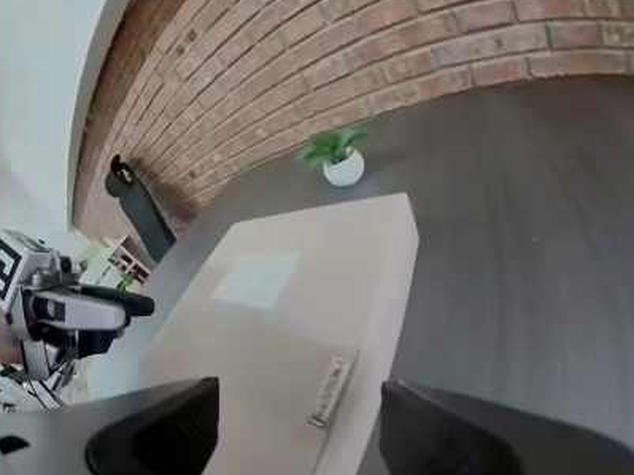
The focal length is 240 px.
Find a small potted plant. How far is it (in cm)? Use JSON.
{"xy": [331, 150], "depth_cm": 31.7}
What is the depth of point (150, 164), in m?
1.054
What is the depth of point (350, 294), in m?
0.149
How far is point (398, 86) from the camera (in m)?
0.441
